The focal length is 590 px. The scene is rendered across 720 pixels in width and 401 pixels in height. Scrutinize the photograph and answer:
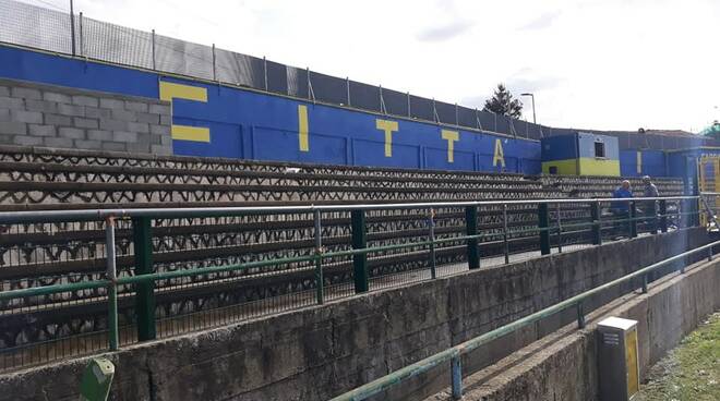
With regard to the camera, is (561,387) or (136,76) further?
(136,76)

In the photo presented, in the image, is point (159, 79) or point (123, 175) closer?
point (123, 175)

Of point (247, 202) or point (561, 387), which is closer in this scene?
point (561, 387)

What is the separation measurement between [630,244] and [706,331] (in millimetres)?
2923

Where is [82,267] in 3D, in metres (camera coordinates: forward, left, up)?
(4.38, 2.05, -0.50)

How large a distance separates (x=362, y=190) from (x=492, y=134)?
21.6m

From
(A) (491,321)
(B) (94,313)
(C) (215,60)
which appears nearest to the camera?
(B) (94,313)

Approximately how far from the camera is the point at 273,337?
468cm

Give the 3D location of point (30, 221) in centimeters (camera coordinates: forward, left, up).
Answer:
(328, 183, -12)

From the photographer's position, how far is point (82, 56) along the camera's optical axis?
49.6 ft

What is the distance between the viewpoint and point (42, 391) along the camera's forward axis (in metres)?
3.21

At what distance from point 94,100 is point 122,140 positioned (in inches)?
34.6

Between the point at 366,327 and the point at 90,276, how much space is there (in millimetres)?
2541

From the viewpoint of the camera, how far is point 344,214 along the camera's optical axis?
26.7ft

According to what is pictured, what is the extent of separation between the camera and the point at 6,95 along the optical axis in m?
9.73

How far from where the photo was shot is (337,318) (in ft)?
17.6

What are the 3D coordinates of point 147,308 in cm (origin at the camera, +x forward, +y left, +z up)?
(399, 143, -73)

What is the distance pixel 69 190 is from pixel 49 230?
3.14m

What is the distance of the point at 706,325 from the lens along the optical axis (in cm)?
1065

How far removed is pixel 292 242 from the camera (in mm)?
6559

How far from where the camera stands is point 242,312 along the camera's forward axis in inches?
200

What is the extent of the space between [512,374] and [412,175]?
12.5 meters

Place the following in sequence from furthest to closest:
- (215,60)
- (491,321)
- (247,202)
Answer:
(215,60) → (247,202) → (491,321)
